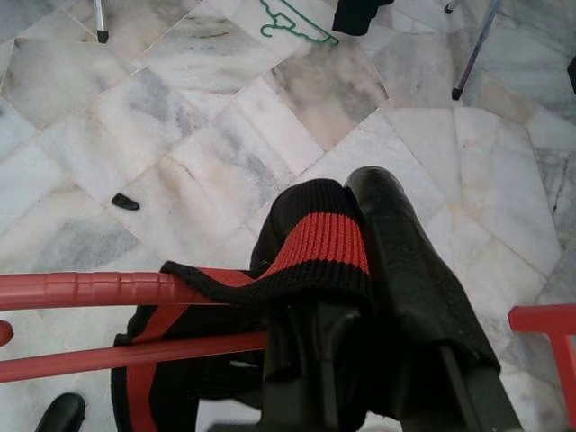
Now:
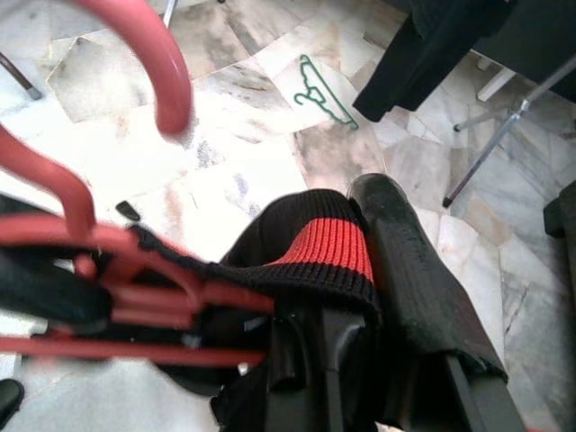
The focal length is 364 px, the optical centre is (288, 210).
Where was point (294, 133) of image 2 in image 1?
[272, 70]
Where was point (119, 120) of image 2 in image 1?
[86, 112]
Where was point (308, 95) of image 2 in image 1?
[275, 24]
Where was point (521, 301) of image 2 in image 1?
[563, 174]
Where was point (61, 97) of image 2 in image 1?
[20, 107]
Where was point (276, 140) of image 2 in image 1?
[255, 84]
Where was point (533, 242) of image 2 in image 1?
[563, 108]
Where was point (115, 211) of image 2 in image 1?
[113, 206]
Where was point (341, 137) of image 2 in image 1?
[323, 58]
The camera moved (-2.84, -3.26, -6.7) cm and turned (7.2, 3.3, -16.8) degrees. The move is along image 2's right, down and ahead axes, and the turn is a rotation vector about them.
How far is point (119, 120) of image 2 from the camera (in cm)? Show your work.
Same point in image 1: (86, 112)
Lens distortion: small
Corrected for the turn = (86, 112) rotated by (-7.2, -3.3, 16.8) degrees = (96, 100)
Parallax in x = 96 - 119 = -23 px
Pixels from centre = 96 - 288 = -192 px
Depth = (focal length × move right - pixels from centre × move ahead) / parallax = (364 × (-2.84) - (-192) × (-6.7)) / (-23) = (-1033.76 - 1286.4) / (-23) = -2320.16 / (-23) = 100.9 cm
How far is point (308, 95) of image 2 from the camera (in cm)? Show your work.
Same point in image 1: (275, 24)
Lens distortion: small
Corrected for the turn = (275, 24) rotated by (-7.2, -3.3, 16.8) degrees = (301, 79)
Parallax in y = 79 - 95 = -16 px
Pixels from centre = 79 - 210 = -131 px
Depth = (focal length × move down - pixels from centre × move ahead) / parallax = (364 × (-3.26) - (-131) × (-6.7)) / (-16) = (-1186.64 - 877.7) / (-16) = -2064.34 / (-16) = 129.0 cm
